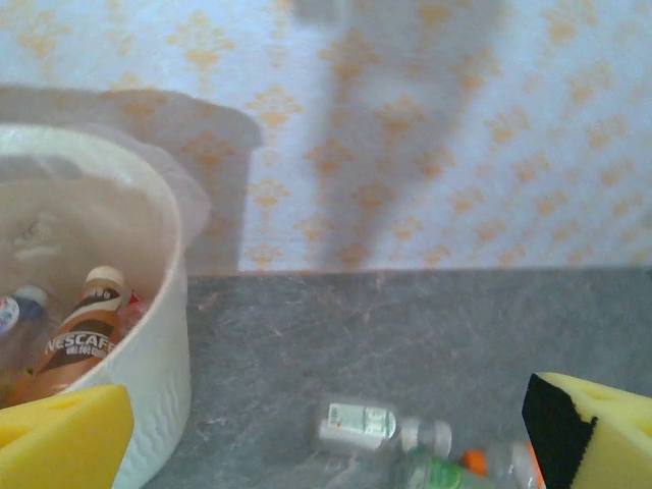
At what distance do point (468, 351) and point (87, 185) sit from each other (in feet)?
1.768

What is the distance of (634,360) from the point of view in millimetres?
634

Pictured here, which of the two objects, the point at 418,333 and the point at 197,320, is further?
the point at 418,333

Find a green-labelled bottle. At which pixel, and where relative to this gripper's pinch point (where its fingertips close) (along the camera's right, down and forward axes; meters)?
(434,473), offset (0.121, 0.211, 0.335)

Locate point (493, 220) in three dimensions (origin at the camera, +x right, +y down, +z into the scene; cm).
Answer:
(26.9, -3.9, 62.3)

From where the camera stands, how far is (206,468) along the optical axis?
0.449m

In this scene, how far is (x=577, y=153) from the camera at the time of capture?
53.6 cm

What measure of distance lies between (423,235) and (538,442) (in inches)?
21.84

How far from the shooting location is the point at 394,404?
52.9 cm

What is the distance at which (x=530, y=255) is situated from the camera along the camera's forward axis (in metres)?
0.708

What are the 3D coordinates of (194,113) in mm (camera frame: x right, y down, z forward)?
(-135, -141, 426)

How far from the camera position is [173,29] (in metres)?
0.361

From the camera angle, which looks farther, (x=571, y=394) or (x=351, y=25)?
(x=351, y=25)

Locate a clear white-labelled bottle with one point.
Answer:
(369,425)

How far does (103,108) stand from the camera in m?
0.409

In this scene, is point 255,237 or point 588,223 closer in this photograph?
point 255,237

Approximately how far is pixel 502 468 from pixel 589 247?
1.477 feet

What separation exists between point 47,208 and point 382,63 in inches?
14.10

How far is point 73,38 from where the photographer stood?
0.356 metres
